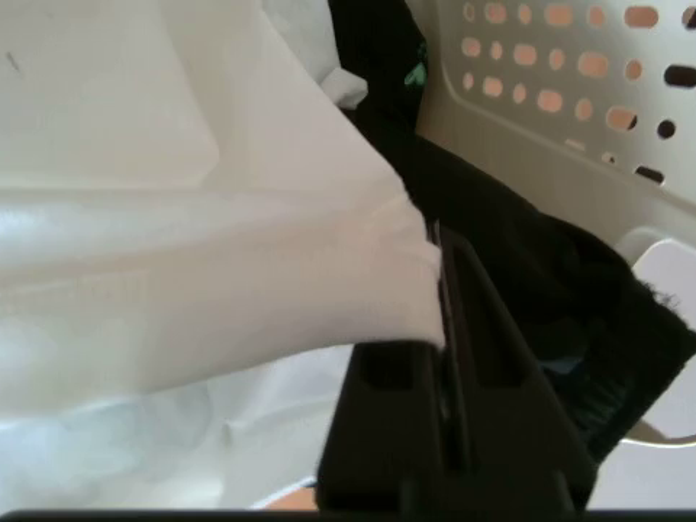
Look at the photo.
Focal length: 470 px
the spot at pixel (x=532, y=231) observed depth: 26.3 cm
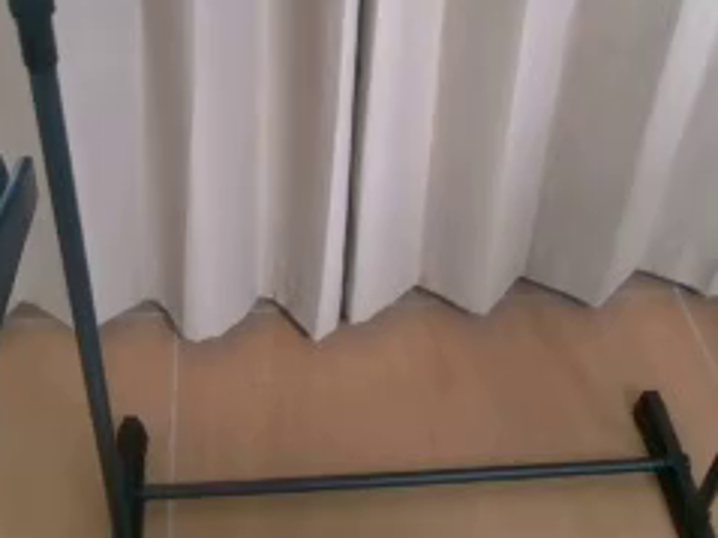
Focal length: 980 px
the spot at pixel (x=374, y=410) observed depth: 145.1 cm
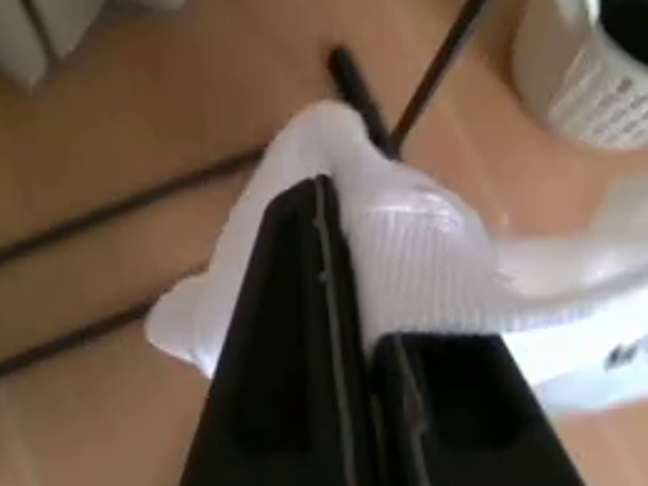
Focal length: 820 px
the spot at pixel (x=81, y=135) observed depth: 127.7 cm
